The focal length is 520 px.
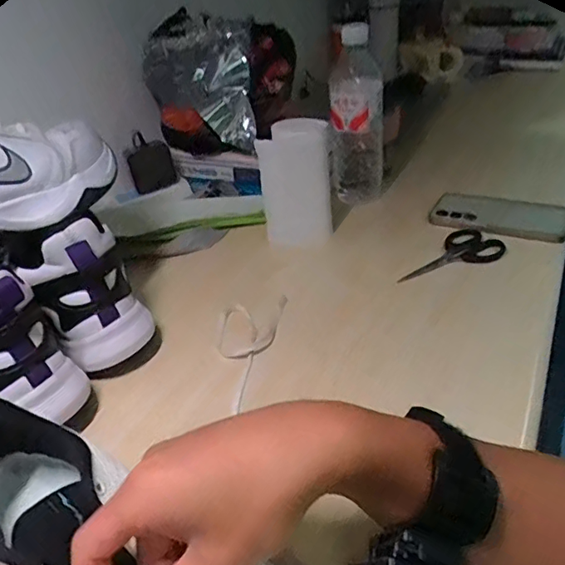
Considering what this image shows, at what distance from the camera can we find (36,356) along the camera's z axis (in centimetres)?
39.0

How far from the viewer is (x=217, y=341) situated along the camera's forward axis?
1.656 ft

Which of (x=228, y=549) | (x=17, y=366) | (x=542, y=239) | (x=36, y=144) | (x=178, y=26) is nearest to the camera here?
(x=228, y=549)

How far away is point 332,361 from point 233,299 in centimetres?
13.9

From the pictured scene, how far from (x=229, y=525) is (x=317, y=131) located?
46.6 cm

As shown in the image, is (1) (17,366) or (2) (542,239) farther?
(2) (542,239)

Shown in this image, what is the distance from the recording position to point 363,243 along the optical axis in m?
0.737

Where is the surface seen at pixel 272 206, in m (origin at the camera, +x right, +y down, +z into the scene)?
(-0.013, -0.092, 0.626)

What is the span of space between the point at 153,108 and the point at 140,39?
0.330 ft

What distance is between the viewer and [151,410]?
0.446 metres

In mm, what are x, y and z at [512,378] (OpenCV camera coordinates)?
(235, 98, 526)

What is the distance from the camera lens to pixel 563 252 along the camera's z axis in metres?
0.566

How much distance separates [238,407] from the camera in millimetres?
441

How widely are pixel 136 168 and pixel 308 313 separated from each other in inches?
15.49

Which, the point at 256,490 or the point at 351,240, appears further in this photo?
the point at 351,240

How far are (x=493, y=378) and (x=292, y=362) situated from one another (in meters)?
0.215

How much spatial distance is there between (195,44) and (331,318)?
0.499 m

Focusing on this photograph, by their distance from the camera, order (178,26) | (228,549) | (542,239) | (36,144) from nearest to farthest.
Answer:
1. (228,549)
2. (36,144)
3. (542,239)
4. (178,26)

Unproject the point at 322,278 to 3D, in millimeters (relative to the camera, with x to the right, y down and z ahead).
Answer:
(44, -4, 563)

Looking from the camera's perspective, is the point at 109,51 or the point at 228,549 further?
the point at 109,51

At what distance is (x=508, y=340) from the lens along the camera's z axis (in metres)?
0.551

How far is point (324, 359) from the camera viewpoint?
48.3 centimetres

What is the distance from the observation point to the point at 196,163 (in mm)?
804
